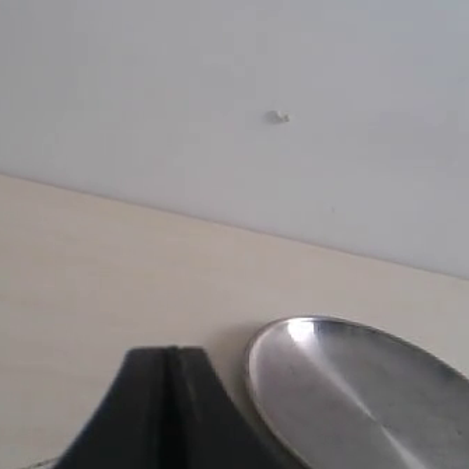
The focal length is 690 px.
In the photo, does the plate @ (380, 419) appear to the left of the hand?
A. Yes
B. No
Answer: B.
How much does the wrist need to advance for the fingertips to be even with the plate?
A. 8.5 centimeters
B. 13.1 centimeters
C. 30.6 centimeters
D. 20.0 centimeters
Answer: C.
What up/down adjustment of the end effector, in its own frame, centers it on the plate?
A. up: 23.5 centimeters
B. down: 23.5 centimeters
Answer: B.
